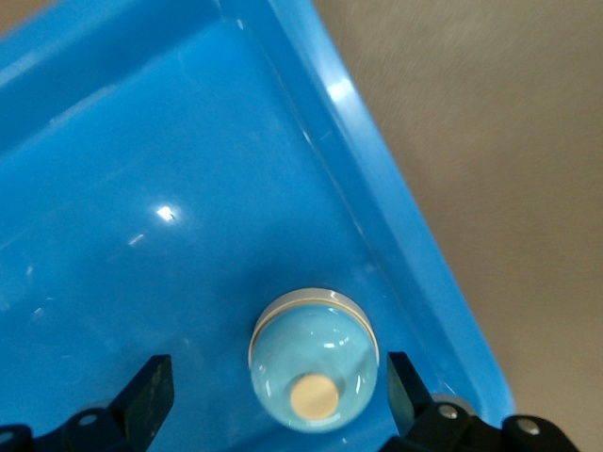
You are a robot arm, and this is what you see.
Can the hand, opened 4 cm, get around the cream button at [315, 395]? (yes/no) yes
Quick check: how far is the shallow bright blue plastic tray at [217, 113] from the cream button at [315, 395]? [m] Straight line: 0.131 m.
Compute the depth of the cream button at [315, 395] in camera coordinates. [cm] Estimated at 14.9 cm.
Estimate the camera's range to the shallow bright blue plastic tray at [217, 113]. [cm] The camera is 16.8 cm from the shallow bright blue plastic tray at [217, 113].
